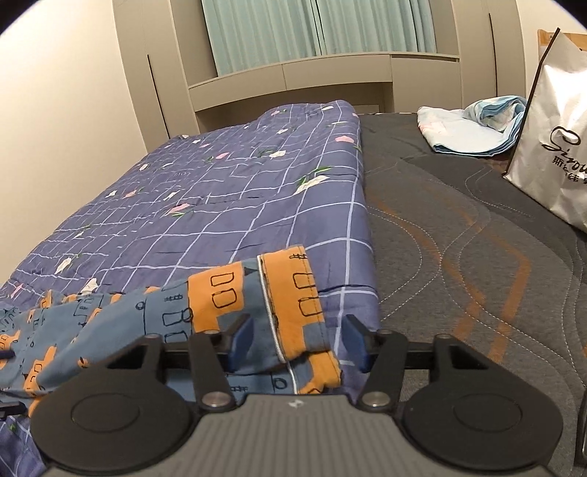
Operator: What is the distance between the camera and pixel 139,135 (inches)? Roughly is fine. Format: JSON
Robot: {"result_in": 72}
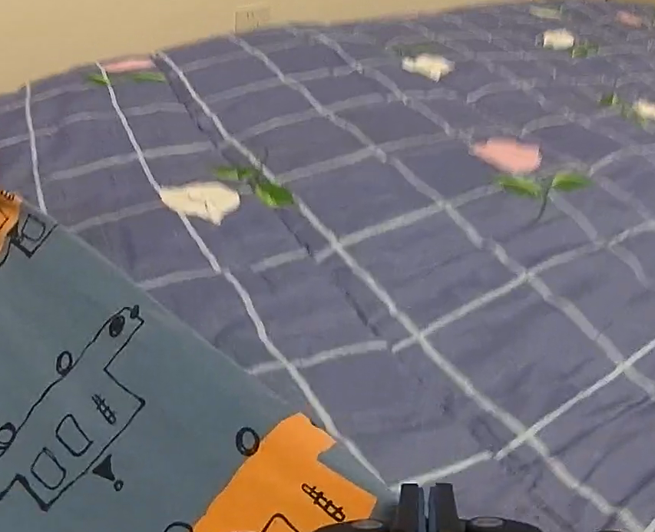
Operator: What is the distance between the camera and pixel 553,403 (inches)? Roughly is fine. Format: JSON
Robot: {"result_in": 9}
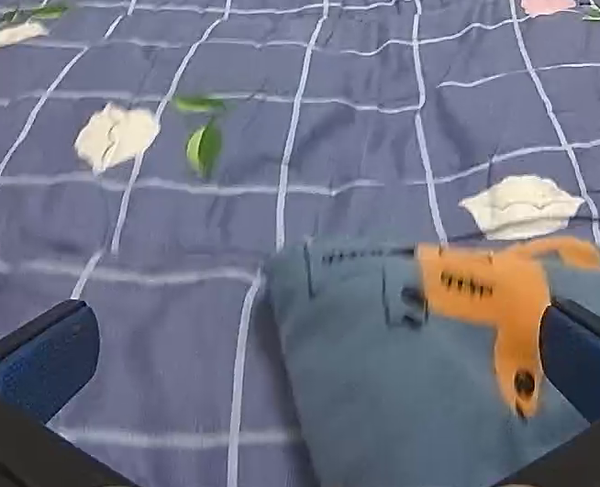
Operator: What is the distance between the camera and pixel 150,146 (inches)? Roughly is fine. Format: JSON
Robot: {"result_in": 13}
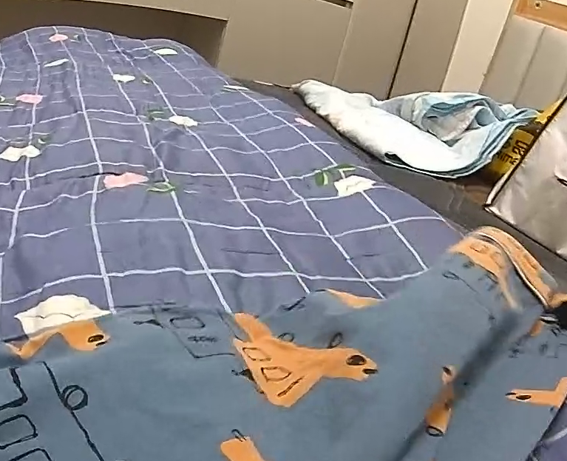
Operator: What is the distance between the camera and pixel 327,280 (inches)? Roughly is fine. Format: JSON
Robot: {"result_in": 16}
